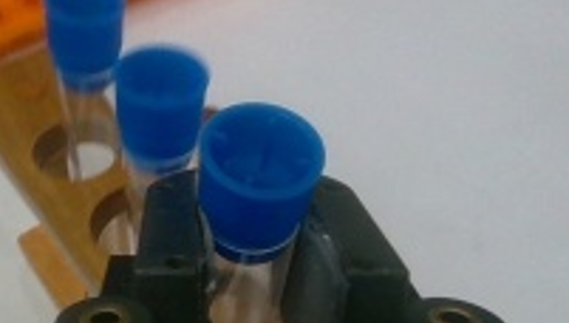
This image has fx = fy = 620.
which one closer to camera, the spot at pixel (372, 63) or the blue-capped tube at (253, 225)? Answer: The blue-capped tube at (253, 225).
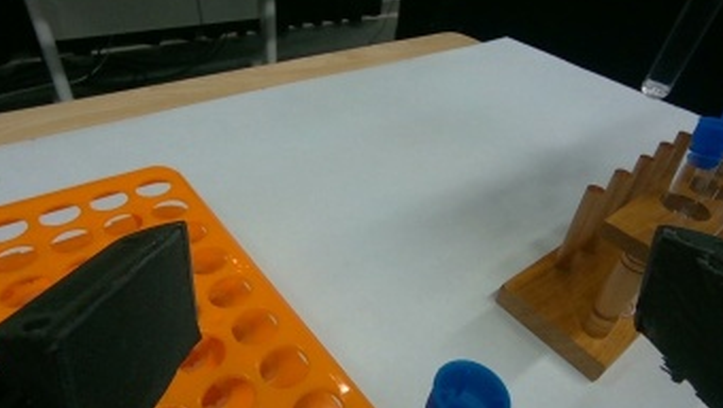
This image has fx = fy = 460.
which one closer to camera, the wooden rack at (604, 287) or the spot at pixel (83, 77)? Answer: The wooden rack at (604, 287).
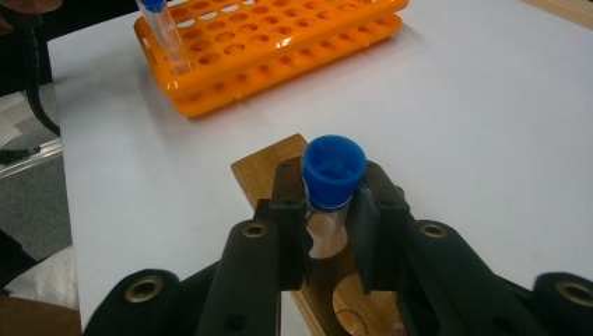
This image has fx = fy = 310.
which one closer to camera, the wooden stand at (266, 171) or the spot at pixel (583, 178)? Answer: The wooden stand at (266, 171).
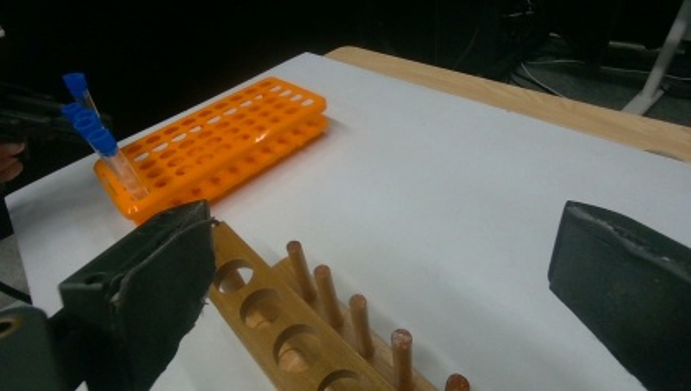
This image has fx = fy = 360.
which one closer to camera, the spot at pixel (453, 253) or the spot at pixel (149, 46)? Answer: The spot at pixel (453, 253).
